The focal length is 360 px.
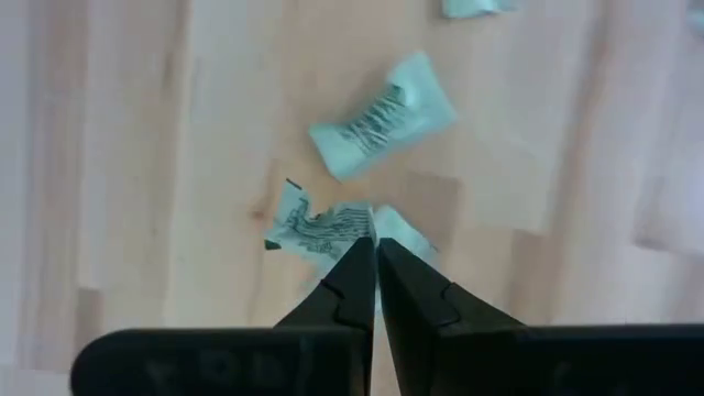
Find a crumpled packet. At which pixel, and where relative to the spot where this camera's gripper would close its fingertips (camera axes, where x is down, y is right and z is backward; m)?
[319,224], offset (-0.005, -0.025, -0.058)

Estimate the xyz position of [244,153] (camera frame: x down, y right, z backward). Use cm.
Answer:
(-2.0, -4.9, -16.5)

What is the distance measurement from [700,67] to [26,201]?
316 mm

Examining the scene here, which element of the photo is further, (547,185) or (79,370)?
(547,185)

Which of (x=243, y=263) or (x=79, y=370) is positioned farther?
(x=243, y=263)

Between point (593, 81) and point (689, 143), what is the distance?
0.177ft

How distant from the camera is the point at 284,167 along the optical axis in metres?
0.166

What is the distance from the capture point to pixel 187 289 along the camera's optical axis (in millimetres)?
173

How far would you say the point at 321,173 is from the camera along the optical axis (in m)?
0.166

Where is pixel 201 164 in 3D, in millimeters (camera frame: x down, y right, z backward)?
(-15, -69, -165)

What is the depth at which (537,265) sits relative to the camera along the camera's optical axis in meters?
0.171

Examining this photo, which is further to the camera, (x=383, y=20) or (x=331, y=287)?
(x=383, y=20)

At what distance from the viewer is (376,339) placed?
17.7 centimetres

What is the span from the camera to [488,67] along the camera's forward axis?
159 millimetres

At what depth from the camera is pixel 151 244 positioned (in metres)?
0.171

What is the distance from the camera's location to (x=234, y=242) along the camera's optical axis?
170 millimetres

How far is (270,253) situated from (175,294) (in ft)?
0.169

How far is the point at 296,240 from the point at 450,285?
10.6 centimetres
